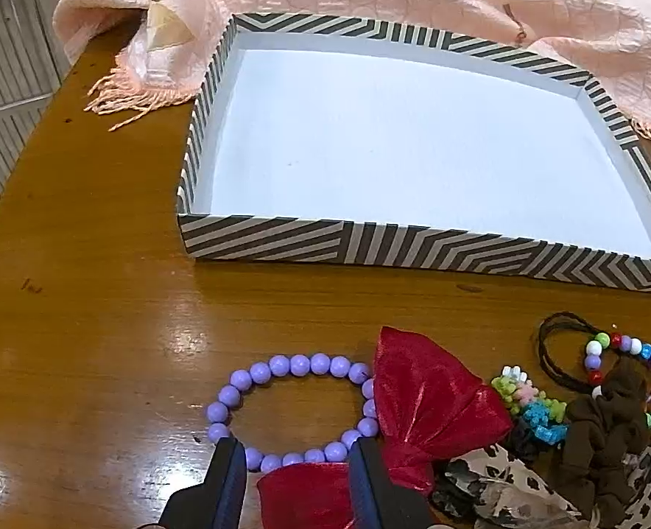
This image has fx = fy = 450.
nearer the camera? the tray near (403, 250) or the spot at pixel (348, 164) -> Should be the tray near (403, 250).
Tell me how far into the scene the counter near (79, 356) sits, measured from the camera. -> Roughly 20 centimetres from the viewpoint.
So which is further, the spot at pixel (438, 438) or the spot at pixel (633, 198)? -> I'd go with the spot at pixel (633, 198).
Can you tell me whether the spot at pixel (51, 160) or the spot at pixel (97, 258) is closer to the camera? -> the spot at pixel (97, 258)
